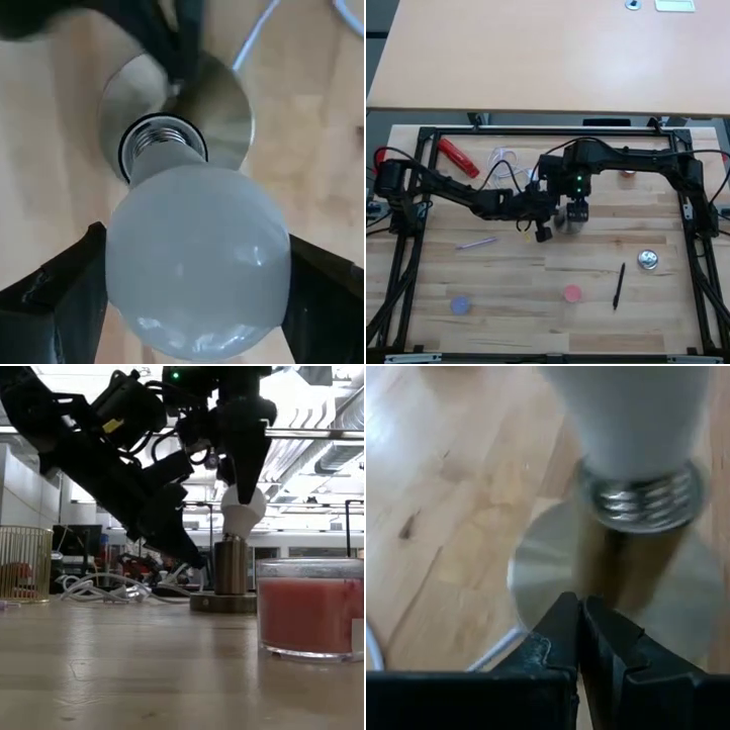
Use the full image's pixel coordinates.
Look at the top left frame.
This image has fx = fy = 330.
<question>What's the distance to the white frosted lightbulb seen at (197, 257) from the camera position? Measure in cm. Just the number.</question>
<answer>8.3</answer>
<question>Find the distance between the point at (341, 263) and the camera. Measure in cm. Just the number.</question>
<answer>8.0</answer>
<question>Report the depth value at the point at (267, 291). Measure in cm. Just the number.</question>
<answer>8.5</answer>
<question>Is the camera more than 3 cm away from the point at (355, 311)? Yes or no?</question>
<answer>Yes</answer>
